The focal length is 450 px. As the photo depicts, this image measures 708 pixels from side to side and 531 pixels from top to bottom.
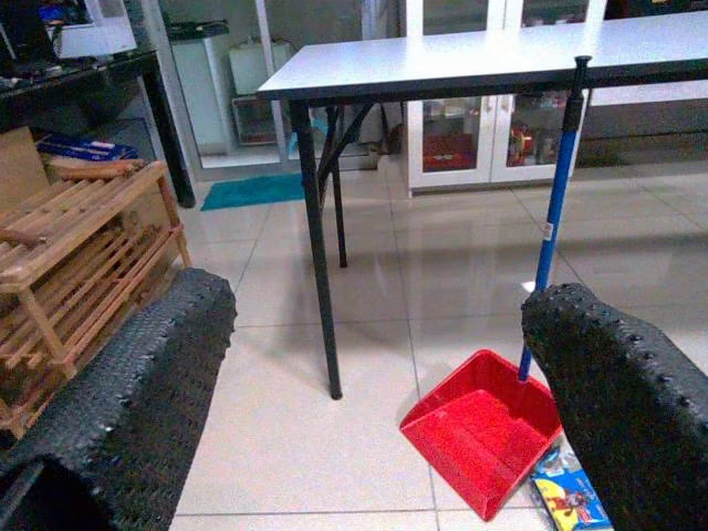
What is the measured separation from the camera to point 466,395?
1.048 meters

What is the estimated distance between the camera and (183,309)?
0.076 meters

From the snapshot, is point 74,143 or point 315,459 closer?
point 315,459

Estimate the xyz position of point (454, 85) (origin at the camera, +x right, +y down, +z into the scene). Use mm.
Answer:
(153, -265, 673)

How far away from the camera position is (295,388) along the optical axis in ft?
3.617

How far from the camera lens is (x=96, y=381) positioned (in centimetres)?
6.1

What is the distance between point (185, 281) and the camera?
9.0 centimetres

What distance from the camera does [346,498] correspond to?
0.864 metres

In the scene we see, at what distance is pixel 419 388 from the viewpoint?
107.8 centimetres

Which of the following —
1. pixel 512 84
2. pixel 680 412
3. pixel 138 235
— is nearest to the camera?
pixel 680 412

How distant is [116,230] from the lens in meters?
1.327

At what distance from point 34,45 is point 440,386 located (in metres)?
1.354

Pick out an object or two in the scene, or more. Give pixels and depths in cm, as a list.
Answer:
- red dustpan (488,425): 97.4 cm

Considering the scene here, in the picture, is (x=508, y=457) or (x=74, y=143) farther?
(x=74, y=143)

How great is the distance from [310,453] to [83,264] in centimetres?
75.9

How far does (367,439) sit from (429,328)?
1.300ft

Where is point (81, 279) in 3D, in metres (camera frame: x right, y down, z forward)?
(-0.684, 0.050, 1.107)
